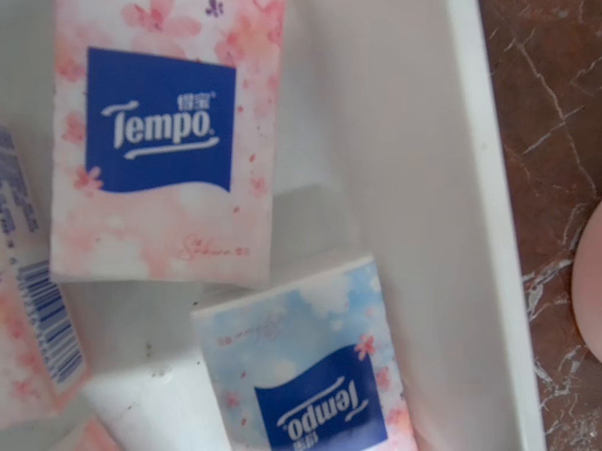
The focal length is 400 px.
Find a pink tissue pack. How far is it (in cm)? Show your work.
Position in the image: (167, 7)
Edges: (54, 99), (275, 105)
Size in the image = √((275 − 54)² + (105 − 99)²) = 221 px
Real size ≈ 4.9 cm
Distance = focal length × real size / size in the image = 400 × 4.9 / 221 = 8.9 cm
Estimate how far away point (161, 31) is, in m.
0.089
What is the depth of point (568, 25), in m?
0.143
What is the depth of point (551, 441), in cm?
16.5
